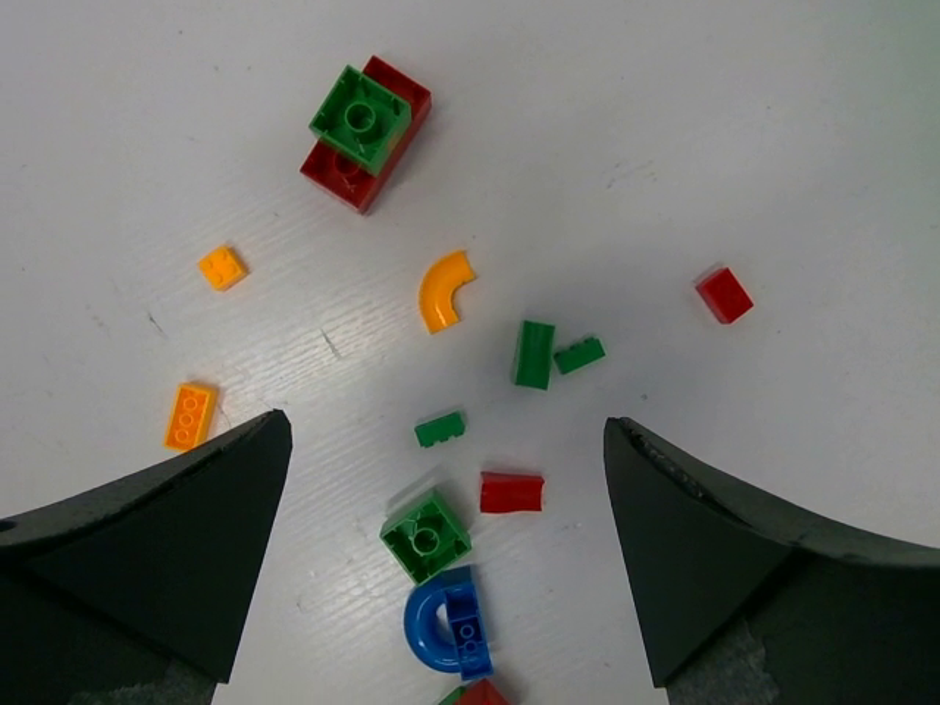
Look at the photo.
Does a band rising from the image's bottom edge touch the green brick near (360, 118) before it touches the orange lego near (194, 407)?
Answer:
No
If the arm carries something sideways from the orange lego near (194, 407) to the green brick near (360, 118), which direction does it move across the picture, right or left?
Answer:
Right
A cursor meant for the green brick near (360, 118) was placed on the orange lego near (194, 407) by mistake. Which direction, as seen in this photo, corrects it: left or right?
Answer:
Right
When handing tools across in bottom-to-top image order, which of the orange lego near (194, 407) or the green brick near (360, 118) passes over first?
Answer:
The orange lego
